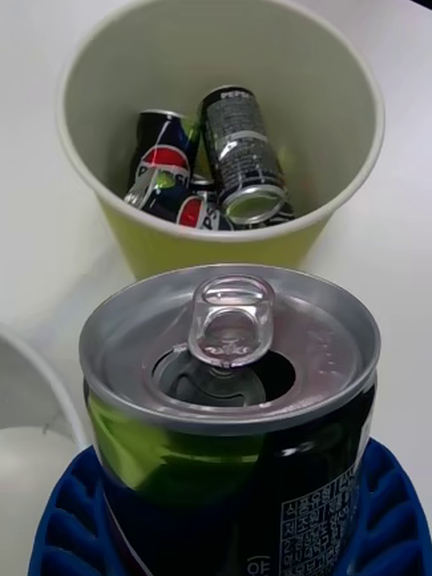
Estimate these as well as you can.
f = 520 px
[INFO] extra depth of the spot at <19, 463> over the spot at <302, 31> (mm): 73
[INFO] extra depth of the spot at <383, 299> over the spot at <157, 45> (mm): 131
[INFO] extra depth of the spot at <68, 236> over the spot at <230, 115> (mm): 126
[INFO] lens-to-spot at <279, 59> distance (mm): 399
